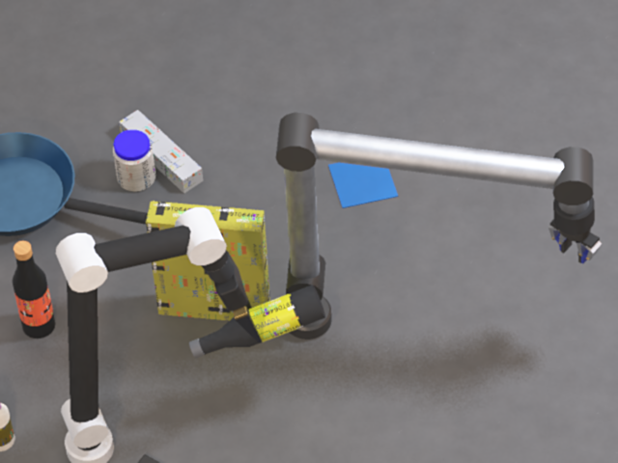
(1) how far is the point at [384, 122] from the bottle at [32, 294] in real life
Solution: 0.81 metres
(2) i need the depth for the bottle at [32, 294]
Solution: About 3.90 metres from the camera.
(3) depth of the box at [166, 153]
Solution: About 4.21 metres from the camera.
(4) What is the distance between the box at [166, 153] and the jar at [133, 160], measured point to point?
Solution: Around 0.10 metres, point to point.
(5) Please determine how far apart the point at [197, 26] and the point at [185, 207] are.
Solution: About 0.73 metres, straight-line.
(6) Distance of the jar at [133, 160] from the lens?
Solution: 4.13 metres or so.
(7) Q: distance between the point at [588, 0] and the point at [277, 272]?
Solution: Best guess: 0.91 metres.
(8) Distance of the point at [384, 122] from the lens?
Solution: The camera is 4.29 metres from the point at [384, 122].
